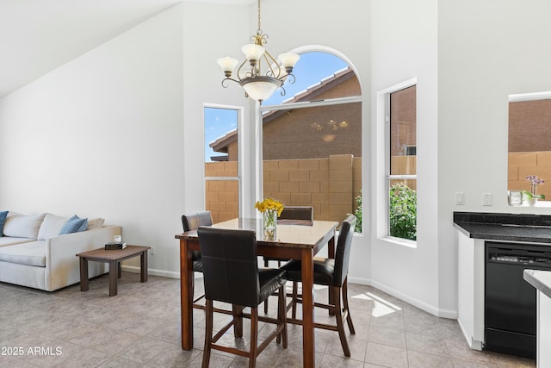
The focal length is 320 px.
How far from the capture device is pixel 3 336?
273 centimetres

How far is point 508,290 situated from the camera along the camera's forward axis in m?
2.35

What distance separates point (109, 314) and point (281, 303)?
1870mm

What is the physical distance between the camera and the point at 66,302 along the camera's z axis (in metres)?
3.50

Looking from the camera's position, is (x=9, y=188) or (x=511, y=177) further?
(x=9, y=188)

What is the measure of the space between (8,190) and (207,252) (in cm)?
570

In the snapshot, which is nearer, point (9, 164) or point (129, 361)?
point (129, 361)

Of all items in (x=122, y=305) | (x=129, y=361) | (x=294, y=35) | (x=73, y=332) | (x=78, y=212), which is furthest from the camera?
(x=78, y=212)

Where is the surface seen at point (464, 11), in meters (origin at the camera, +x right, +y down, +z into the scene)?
(1.72, -1.57, 2.92)

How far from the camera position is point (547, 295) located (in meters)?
1.14

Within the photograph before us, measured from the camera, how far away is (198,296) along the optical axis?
11.9 ft

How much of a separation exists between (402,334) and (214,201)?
9.36 feet

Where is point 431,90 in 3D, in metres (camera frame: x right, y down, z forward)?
(1.50, -0.90, 3.07)

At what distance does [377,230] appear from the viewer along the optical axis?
387 cm

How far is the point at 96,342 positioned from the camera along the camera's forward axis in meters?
2.62

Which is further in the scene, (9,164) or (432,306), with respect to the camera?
(9,164)

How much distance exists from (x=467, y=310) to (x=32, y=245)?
17.1 ft

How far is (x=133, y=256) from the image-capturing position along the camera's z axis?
3.98 metres

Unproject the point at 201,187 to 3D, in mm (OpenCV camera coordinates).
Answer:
(-994, 47, 4332)

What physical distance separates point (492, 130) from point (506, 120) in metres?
0.14

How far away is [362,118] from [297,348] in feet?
9.06

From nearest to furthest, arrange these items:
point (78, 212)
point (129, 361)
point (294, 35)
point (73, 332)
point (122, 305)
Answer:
point (129, 361)
point (73, 332)
point (122, 305)
point (294, 35)
point (78, 212)

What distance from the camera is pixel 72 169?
5.05 meters
